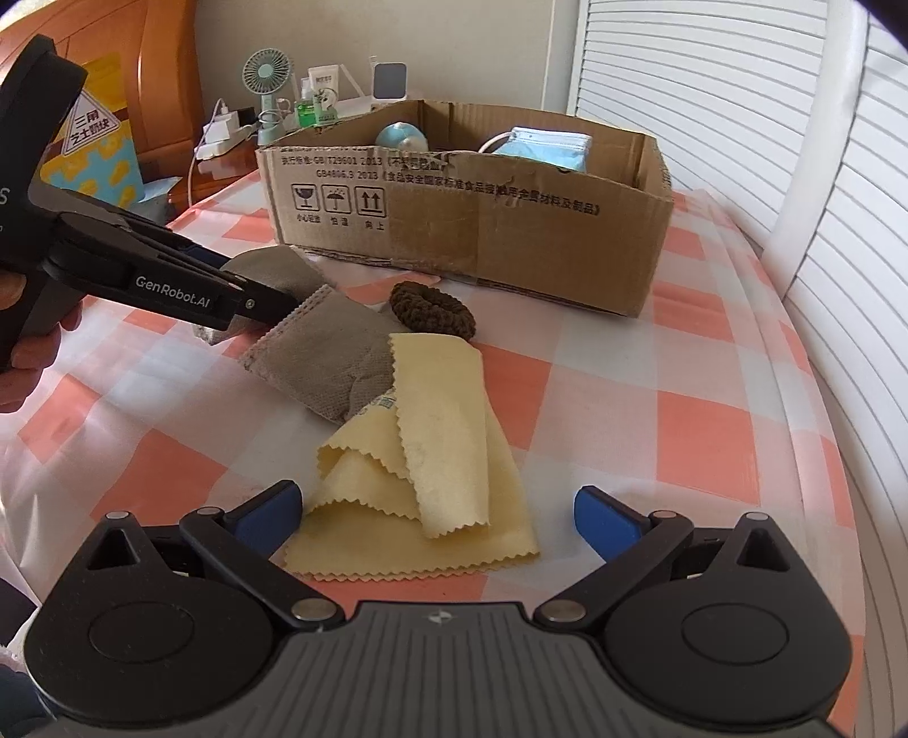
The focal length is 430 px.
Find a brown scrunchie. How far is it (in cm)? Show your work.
Location: (424, 308)
Opposite edges: (389, 298), (475, 327)
Size in pixels = √((475 − 389)² + (327 − 298)²) = 91 px
Real size ≈ 4.4 cm
Distance from the camera = focal length × real size / size in pixels = 430 × 4.4 / 91 = 20.8 cm
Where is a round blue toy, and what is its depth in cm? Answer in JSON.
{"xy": [404, 137], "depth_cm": 31.6}
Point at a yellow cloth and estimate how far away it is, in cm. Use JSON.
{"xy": [420, 493], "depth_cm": 13.9}
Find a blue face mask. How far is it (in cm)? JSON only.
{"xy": [562, 150], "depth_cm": 28.1}
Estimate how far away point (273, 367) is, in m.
0.18
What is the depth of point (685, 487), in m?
0.15
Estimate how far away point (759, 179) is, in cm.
33.8
